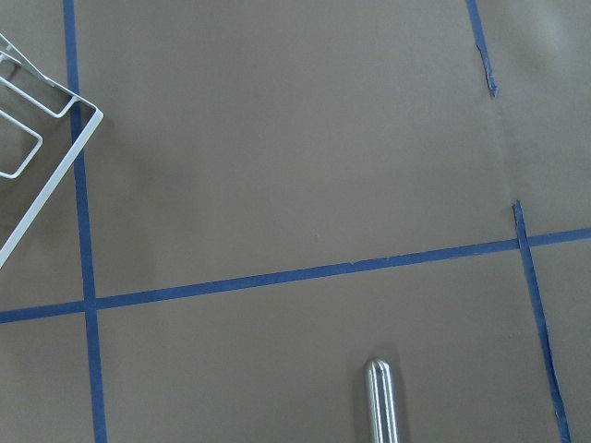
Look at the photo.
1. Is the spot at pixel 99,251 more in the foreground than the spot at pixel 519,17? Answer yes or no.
yes
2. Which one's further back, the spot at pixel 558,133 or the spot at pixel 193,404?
The spot at pixel 558,133, it's more distant.
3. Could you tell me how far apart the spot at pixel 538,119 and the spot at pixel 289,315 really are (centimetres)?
Around 31.3 centimetres, point to point.
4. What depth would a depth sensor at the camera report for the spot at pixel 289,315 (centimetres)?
Roughly 38.3 centimetres from the viewpoint.
